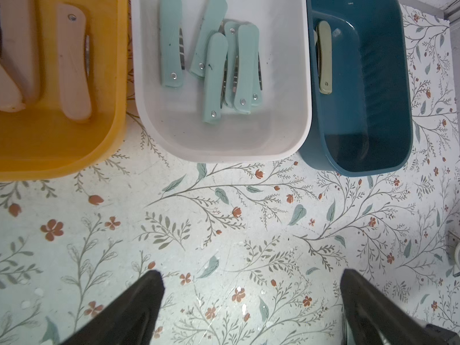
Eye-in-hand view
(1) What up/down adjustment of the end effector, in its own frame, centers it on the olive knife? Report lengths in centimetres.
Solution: up 10 centimetres
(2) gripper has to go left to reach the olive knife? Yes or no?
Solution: no
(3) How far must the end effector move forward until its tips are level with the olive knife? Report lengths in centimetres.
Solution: 26 centimetres
